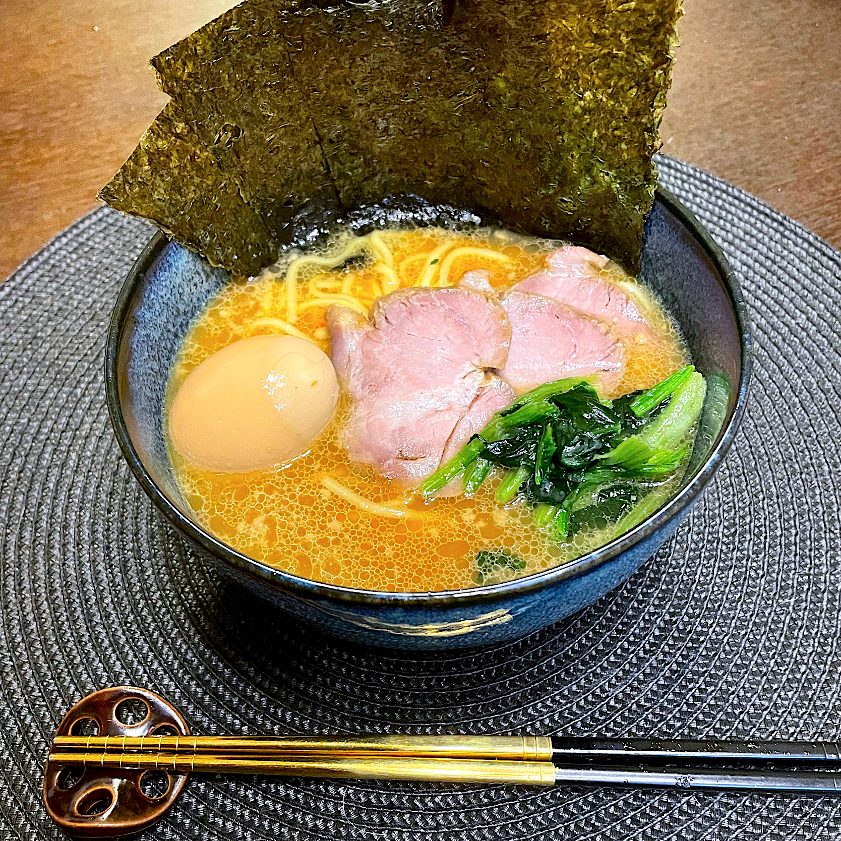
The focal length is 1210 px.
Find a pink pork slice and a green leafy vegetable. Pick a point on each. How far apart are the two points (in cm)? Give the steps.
Pink pork slice: at (418, 375), depth ≈ 41.4 cm
Green leafy vegetable: at (582, 449), depth ≈ 37.8 cm
Offset across the image ≈ 5.7 cm
Depth offset = 41.4 - 37.8 = 3.6 cm
Distance = √(offset across the image² + depth offset²) = √(5.7² + 3.6²) = 6.7 cm
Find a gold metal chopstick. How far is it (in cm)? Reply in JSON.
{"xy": [332, 768], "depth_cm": 34.1}
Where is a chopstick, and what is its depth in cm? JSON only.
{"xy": [325, 744], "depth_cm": 34.4}
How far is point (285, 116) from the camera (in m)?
0.44
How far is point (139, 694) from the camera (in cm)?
36.2
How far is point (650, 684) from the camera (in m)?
0.37
